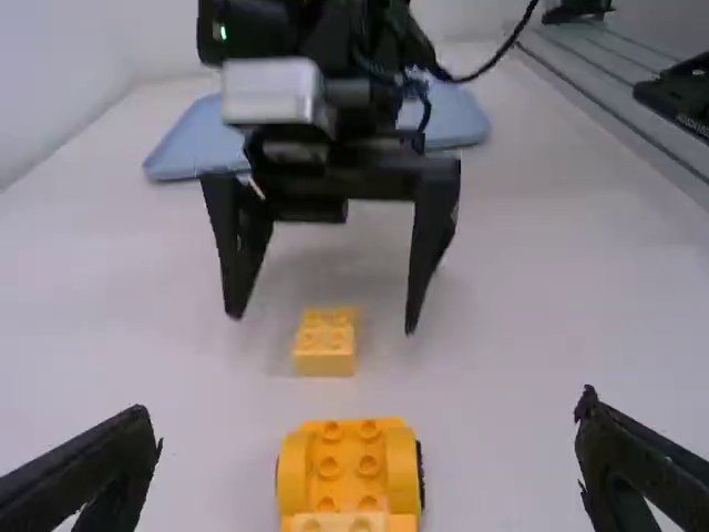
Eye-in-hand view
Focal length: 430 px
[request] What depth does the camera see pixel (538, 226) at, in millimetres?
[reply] 331 millimetres
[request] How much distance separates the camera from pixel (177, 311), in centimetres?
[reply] 29.8 centimetres
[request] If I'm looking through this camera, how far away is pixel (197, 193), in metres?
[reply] 0.434 metres
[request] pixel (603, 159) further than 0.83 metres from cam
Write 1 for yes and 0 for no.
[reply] 0
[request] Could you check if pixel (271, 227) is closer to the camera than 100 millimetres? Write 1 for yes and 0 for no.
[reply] 0
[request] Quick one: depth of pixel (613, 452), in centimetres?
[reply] 8.1 centimetres
